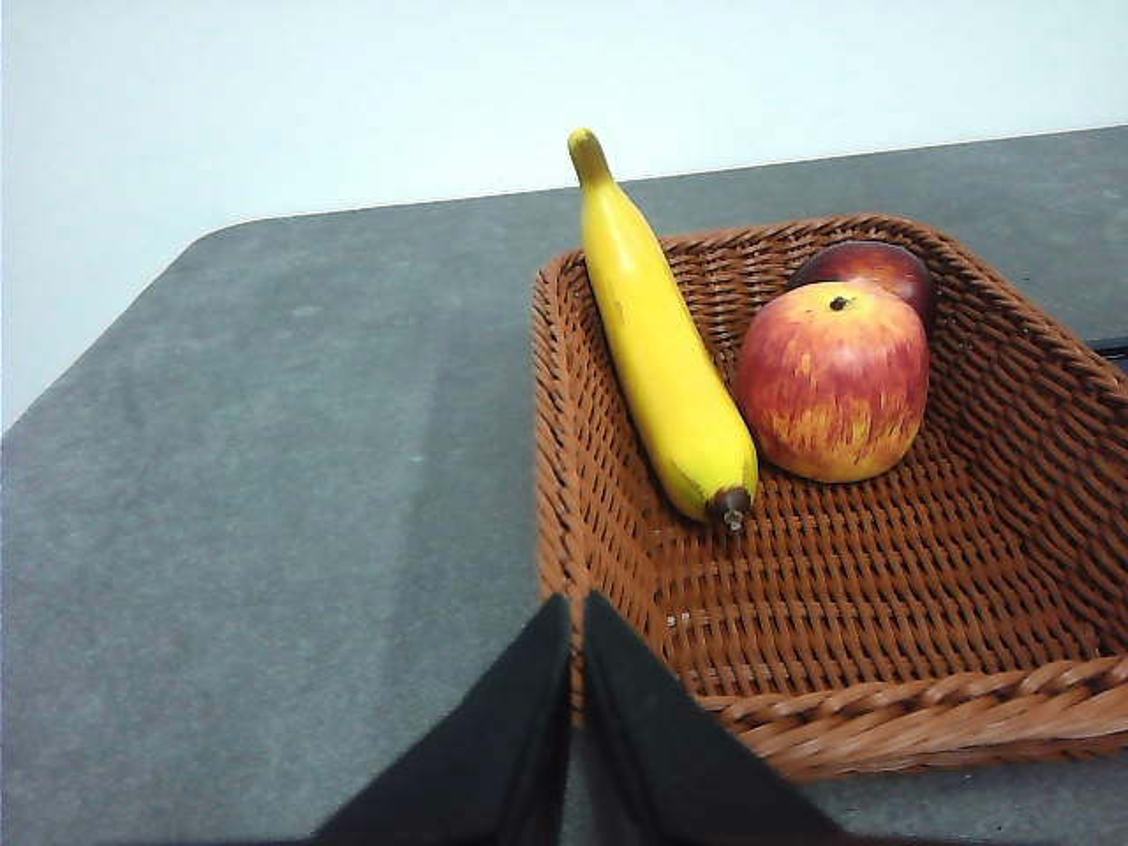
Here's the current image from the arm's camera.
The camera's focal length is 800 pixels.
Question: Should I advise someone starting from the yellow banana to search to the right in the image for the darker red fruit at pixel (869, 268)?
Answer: yes

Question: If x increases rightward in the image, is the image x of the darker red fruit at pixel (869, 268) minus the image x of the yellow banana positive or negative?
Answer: positive

